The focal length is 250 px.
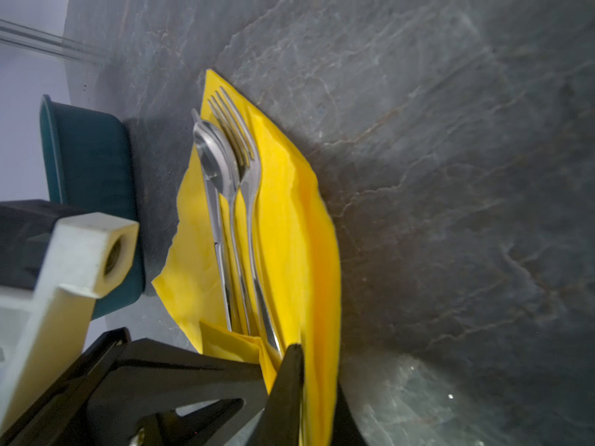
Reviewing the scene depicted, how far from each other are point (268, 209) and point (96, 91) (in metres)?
0.424

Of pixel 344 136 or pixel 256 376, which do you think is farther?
pixel 256 376

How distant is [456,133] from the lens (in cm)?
7.6

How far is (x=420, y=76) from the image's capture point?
0.266 feet

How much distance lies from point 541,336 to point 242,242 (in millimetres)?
136

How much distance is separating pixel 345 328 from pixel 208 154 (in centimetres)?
11.7

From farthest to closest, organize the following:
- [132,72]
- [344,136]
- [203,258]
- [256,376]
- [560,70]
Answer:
[132,72] > [203,258] > [256,376] > [344,136] > [560,70]

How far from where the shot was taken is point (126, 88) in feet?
0.935

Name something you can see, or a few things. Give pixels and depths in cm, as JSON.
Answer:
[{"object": "paper napkin", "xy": [292, 239], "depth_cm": 12.2}, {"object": "utensils", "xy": [215, 158], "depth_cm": 14.8}]

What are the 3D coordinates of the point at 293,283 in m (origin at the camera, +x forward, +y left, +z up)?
(0.124, 0.002, -0.027)

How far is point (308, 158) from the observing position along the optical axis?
11.8 centimetres

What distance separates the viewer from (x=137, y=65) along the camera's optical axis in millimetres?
254

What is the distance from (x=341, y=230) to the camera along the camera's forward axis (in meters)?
0.111

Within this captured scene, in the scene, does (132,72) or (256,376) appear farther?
(132,72)

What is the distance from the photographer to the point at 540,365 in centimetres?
7.1

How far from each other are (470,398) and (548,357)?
0.091 feet

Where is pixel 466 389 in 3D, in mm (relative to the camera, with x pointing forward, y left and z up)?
(85, -57, -53)

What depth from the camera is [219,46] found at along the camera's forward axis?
0.155 m
